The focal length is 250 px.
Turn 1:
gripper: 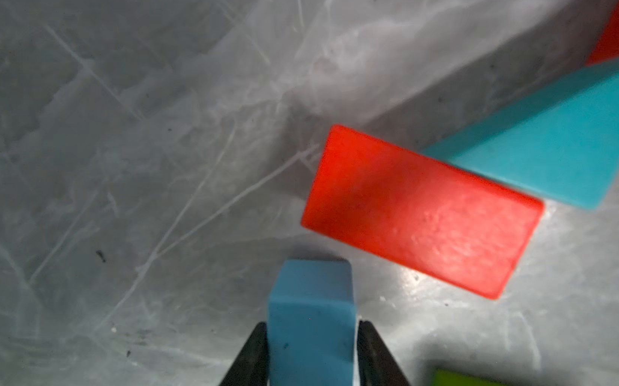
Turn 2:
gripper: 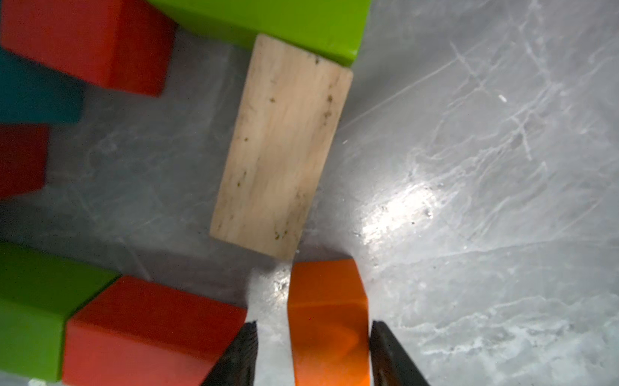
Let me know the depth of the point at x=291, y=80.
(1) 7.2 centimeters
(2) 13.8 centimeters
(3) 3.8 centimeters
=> 1
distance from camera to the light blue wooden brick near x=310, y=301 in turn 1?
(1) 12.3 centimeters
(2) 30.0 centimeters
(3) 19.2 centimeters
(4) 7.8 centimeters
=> 4
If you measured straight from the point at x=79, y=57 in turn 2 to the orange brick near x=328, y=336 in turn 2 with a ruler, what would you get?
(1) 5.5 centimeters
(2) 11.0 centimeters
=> 2
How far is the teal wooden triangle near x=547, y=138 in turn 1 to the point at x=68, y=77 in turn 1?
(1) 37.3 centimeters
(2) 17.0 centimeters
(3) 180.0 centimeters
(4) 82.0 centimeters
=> 2
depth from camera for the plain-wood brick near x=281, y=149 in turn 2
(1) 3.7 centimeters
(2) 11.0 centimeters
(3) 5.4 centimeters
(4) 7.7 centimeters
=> 4
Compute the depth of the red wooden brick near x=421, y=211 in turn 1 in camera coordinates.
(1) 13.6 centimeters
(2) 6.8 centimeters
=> 2
